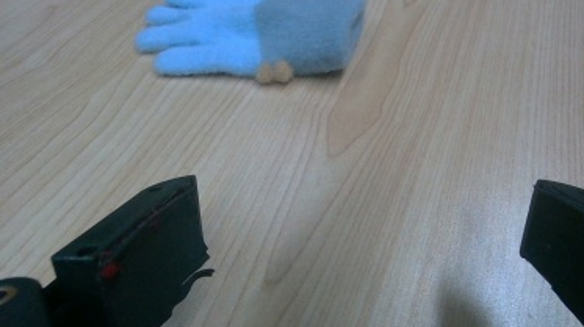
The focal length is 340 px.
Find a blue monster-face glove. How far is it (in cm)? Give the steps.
Position in the image: (266, 35)
Edges: (136, 37), (359, 37)
Size in the image = 359 - 136 = 223 px
Physical size: about 12.7 cm
Depth = focal length * physical size / size in the image = 340 * 12.7 / 223 = 19.4 cm
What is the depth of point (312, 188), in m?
0.14
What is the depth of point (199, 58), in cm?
17.8
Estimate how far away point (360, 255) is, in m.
0.12
